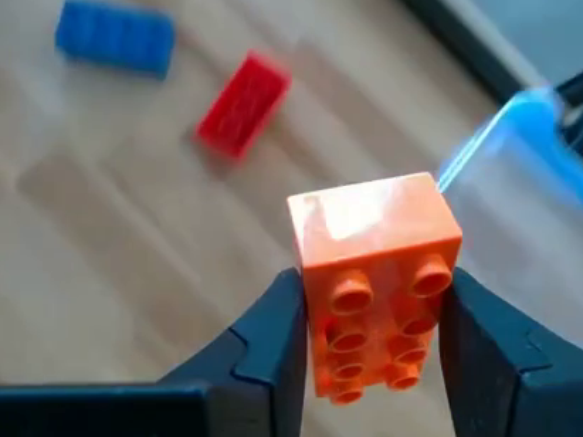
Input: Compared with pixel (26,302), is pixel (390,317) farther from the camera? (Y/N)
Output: N
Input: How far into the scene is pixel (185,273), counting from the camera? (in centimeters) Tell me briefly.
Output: The z-distance from the camera to pixel (185,273) is 29.7cm.
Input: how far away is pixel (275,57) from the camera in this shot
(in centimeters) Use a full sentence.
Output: As far as I can tell, pixel (275,57) is 31.7cm from the camera.
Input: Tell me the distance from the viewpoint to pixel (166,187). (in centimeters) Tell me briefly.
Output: Pixel (166,187) is at a depth of 30.0cm.
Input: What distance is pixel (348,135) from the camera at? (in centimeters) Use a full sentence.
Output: As far as I can tell, pixel (348,135) is 31.8cm from the camera.
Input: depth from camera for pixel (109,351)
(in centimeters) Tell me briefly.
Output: Looking through the camera, pixel (109,351) is about 28.7cm away.
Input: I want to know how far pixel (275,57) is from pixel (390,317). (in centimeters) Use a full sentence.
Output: The segment joining pixel (275,57) and pixel (390,317) has a length of 26.0cm.
